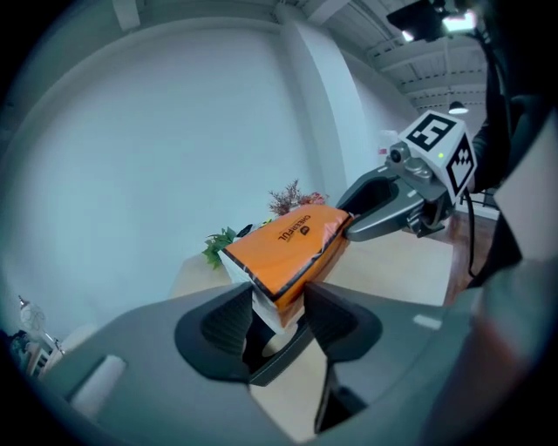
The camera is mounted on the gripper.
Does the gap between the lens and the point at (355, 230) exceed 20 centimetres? No
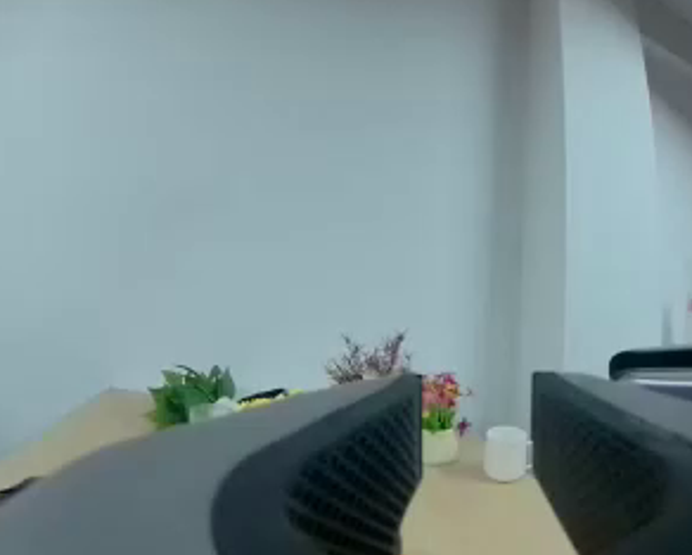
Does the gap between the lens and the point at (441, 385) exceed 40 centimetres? Yes
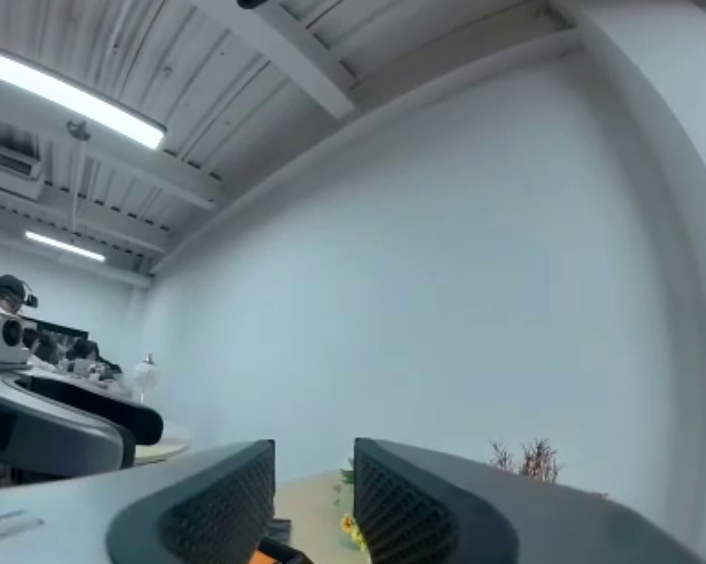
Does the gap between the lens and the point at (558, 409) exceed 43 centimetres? Yes
